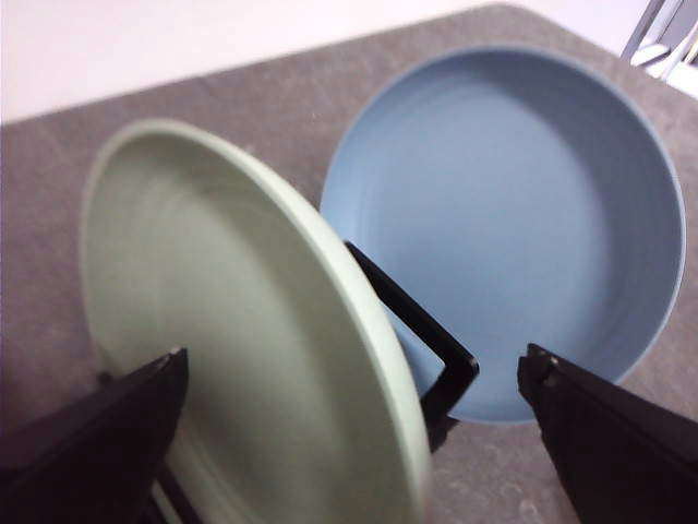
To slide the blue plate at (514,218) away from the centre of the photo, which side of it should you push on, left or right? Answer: left
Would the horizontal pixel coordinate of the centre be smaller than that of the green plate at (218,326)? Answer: no
